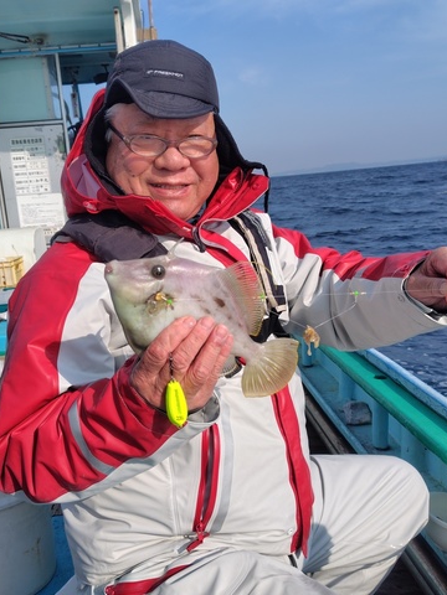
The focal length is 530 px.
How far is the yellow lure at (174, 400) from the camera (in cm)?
57.0
